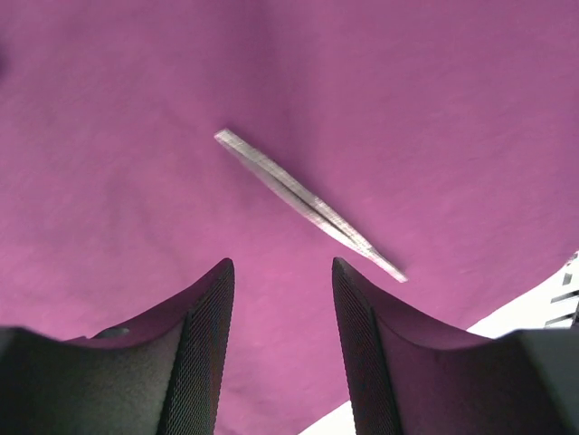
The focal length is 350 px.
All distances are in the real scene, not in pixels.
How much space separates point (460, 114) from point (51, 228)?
194 mm

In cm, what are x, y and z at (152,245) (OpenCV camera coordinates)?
(-6.5, 1.4, 17.2)

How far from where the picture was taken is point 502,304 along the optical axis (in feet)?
0.794

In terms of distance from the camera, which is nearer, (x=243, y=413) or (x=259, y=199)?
(x=259, y=199)

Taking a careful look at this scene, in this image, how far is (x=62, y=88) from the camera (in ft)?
0.420

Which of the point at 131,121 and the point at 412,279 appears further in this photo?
the point at 412,279

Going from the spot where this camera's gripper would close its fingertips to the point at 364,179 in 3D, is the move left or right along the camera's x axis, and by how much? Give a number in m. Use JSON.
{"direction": "right", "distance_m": 0.039}

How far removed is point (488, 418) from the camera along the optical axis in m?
0.041

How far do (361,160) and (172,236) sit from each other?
9.8 cm

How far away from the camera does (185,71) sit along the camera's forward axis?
131 millimetres

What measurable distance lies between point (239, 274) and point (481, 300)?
16.7 centimetres

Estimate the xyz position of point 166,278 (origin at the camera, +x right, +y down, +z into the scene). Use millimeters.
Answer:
(-63, 33, 185)

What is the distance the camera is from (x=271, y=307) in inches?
8.22

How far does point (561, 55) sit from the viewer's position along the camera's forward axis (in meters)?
0.150

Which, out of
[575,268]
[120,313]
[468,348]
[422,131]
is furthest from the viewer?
[575,268]

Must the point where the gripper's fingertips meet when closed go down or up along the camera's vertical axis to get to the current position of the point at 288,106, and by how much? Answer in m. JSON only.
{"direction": "up", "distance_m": 0.066}

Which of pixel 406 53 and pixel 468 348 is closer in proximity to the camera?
pixel 468 348

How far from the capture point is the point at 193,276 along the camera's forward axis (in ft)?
0.612

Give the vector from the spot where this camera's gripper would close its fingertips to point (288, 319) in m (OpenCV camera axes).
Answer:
(0.003, 0.044, 0.067)

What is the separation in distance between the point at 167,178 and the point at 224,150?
0.093 feet

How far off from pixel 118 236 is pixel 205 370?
98mm

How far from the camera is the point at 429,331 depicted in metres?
0.072

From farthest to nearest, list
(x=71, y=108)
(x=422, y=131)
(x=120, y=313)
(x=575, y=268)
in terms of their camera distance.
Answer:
(x=575, y=268), (x=120, y=313), (x=422, y=131), (x=71, y=108)

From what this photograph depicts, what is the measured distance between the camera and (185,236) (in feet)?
0.564

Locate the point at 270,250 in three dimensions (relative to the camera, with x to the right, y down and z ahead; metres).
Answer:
(-0.008, 0.018, 0.185)

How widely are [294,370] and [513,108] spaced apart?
0.205 meters

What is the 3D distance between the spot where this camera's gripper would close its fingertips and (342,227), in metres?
0.045
